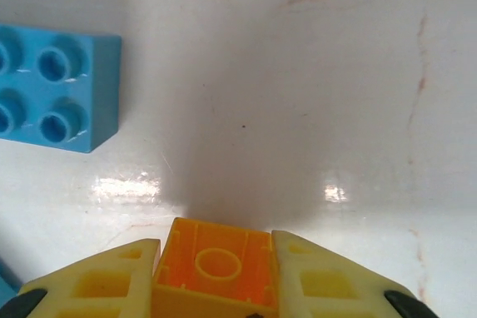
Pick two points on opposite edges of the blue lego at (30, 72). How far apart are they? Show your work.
True size ~ 3.1 cm
Edge pixels: (23, 142), (36, 28)
Size in the image = sqrt((36 - 23)**2 + (142 - 28)**2) = 115 px
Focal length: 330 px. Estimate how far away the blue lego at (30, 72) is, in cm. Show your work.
Depth = focal length * true size / size in the image = 330 * 3.1 / 115 = 8.9 cm
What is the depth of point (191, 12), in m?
0.093
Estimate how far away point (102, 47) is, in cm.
8.7
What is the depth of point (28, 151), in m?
0.114
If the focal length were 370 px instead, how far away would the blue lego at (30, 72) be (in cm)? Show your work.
Depth = focal length * true size / size in the image = 370 * 3.1 / 115 = 10.0 cm
